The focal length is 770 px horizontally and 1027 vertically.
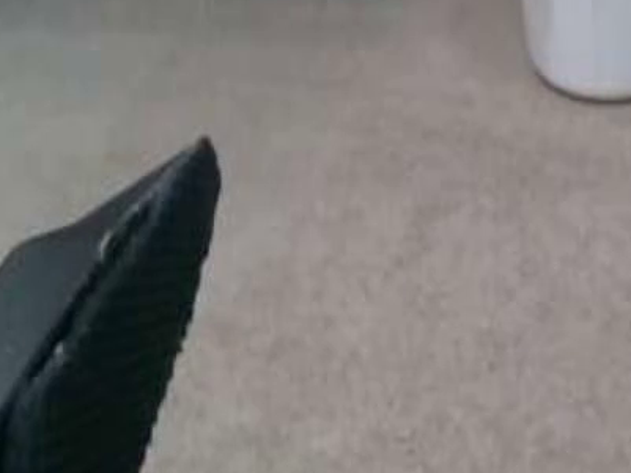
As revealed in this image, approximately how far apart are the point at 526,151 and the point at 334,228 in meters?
0.211

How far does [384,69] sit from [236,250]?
0.299 meters

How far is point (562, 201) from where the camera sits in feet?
2.366

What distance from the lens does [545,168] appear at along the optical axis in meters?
0.762

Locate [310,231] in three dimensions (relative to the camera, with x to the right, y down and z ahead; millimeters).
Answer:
(-2, -5, 787)

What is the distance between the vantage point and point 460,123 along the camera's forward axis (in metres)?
0.855

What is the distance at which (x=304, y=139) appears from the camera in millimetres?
905

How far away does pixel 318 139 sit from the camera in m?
0.899

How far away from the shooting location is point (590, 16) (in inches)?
30.59

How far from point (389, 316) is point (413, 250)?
0.235 ft

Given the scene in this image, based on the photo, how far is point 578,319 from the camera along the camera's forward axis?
61.9cm

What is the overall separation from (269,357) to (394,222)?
16.9cm

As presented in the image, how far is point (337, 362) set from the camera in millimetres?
656

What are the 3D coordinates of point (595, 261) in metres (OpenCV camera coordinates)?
(0.249, 0.019, 0.659)

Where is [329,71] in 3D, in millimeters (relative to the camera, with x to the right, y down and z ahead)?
(19, -161, 999)

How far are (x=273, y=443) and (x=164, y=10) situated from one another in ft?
2.609

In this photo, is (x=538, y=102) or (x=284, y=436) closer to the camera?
(x=284, y=436)

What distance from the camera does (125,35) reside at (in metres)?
1.222

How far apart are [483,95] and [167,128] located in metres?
0.389

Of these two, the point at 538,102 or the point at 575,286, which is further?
the point at 538,102
